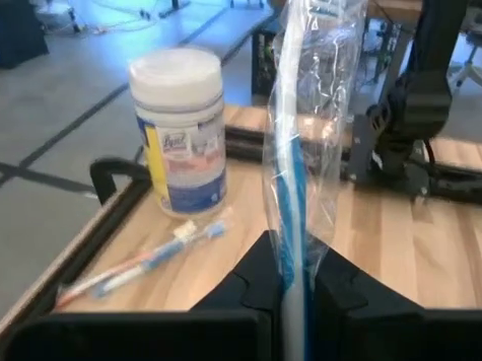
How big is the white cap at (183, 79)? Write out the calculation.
Real size ~ 9.6 cm
Edges: (130, 79), (220, 79)
Apparent size = 220 - 130 = 90 px
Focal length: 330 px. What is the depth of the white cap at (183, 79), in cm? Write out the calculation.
Depth = focal length * real size / apparent size = 330 * 9.6 / 90 = 35.2 cm
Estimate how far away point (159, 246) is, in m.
0.439
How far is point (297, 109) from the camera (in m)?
0.088
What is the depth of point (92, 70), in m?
2.964
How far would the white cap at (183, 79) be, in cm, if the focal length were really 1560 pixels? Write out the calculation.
Depth = focal length * real size / apparent size = 1560 * 9.6 / 90 = 166.4 cm
